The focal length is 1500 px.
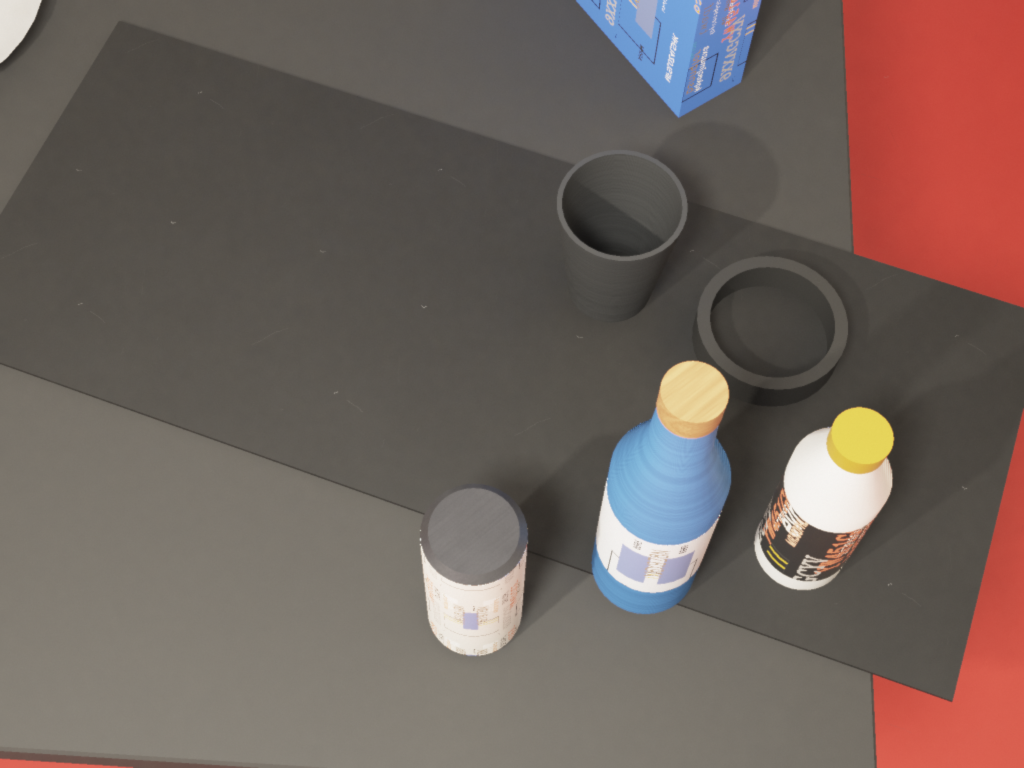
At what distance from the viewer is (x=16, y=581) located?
859 mm

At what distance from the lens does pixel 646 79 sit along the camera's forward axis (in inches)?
40.08

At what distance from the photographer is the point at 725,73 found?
3.267 feet

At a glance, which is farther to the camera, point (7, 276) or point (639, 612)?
point (7, 276)

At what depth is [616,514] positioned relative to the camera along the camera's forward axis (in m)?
0.752

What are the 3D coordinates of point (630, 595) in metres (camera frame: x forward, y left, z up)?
(0.830, -0.065, -0.117)

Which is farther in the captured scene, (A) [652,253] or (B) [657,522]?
(A) [652,253]

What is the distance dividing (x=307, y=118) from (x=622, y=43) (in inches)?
8.63

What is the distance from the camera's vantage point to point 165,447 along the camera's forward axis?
0.897 meters

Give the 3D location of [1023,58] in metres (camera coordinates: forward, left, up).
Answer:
(1.803, -0.614, 0.391)

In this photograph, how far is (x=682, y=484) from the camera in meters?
0.707

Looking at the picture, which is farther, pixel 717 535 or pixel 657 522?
pixel 717 535

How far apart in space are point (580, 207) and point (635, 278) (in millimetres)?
63

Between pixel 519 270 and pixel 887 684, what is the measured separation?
72.9cm

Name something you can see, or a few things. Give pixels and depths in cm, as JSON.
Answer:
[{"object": "can", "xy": [474, 567], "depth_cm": 72.7}]

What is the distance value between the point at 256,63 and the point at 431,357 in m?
0.256

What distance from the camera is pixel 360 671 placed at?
2.755 ft

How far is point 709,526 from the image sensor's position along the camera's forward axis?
749 millimetres
